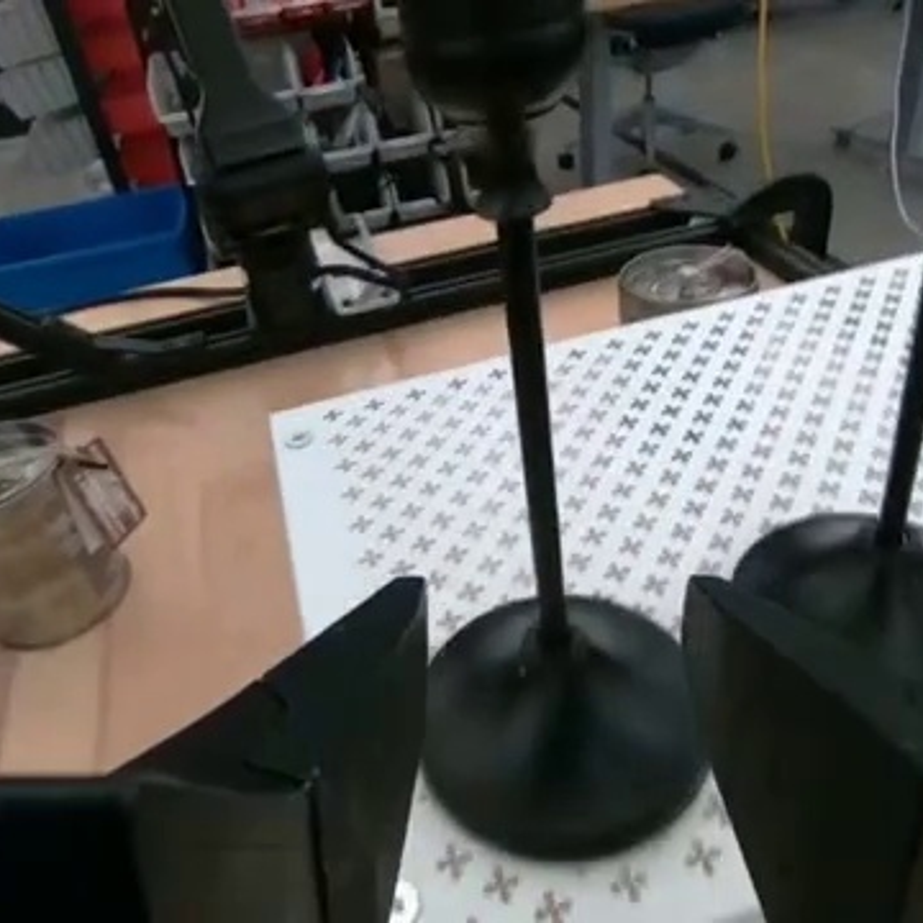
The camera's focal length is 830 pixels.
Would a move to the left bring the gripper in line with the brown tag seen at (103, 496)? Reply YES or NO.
YES.

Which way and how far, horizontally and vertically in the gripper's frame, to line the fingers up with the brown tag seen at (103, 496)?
Left by 194mm and down by 104mm.

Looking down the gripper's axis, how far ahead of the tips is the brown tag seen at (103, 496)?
Roughly 286mm.

